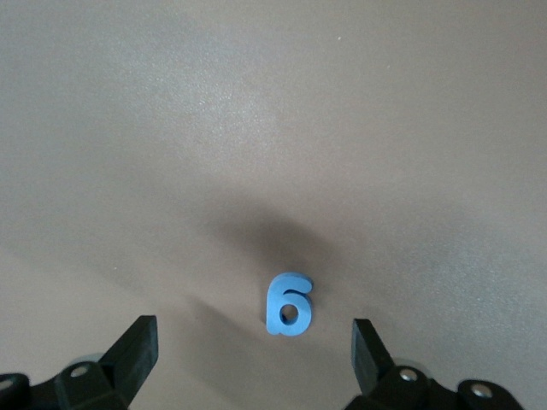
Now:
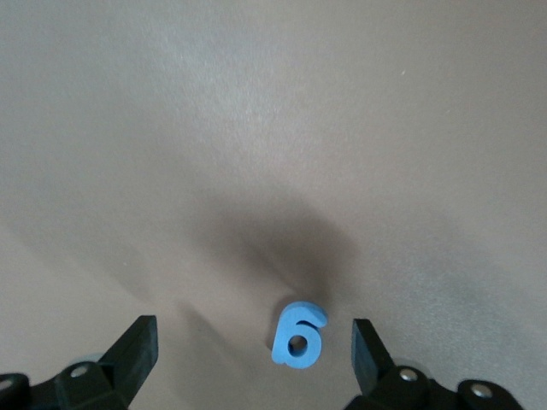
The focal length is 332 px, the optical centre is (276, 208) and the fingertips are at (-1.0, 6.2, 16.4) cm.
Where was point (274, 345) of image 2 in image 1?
[267, 317]
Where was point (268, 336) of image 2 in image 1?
[261, 311]
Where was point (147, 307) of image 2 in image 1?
[145, 302]
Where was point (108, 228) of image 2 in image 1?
[93, 237]
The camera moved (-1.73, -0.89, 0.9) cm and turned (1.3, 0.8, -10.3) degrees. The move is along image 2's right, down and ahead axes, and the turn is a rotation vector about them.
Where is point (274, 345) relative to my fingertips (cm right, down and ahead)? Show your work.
Match in image 1: (267, 317)
Lens distortion: small
With the camera's turn undone = (267, 317) rotated by (-1.3, -0.8, 10.3) degrees = (242, 322)
Disparity in x = 242 − 274 = -32 px
Pixels from centre = 242 − 276 = -34 px
Depth = (focal length × move right − pixels from centre × move ahead) / disparity = (332 × (-1.73) − (-34) × 0.9) / (-32) = (-574.36 − (-30.6)) / (-32) = -543.76 / (-32) = 17.0 cm
Right of the camera = (x − centre x) × depth / focal length = (274 − 276) × 17.0 / 332 = -0.1 cm
Down from the camera = (y − centre y) × depth / focal length = (345 − 208) × 17.0 / 332 = 7.0 cm
From the fingertips = (right, down, depth) − fingertips = (-0.1, 7.0, 17.0) − (-1.0, 6.2, 16.4) = (0.9, 0.8, 0.6) cm
Between the fingers? maybe
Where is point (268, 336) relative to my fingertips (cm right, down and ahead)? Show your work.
Match in image 1: (261, 311)
Lens distortion: small
With the camera's turn undone = (261, 311) rotated by (-1.3, -0.8, 10.3) degrees = (237, 315)
Disparity in x = 237 − 268 = -31 px
Pixels from centre = 237 − 276 = -39 px
Depth = (focal length × move right − pixels from centre × move ahead) / disparity = (332 × (-1.73) − (-39) × 0.9) / (-31) = (-574.36 − (-35.1)) / (-31) = -539.26 / (-31) = 17.4 cm
Right of the camera = (x − centre x) × depth / focal length = (268 − 276) × 17.4 / 332 = -0.4 cm
Down from the camera = (y − centre y) × depth / focal length = (336 − 208) × 17.4 / 332 = 6.7 cm
From the fingertips = (right, down, depth) − fingertips = (-0.4, 6.7, 17.4) − (-1.0, 6.2, 16.4) = (0.6, 0.5, 1.0) cm
Between the fingers? maybe
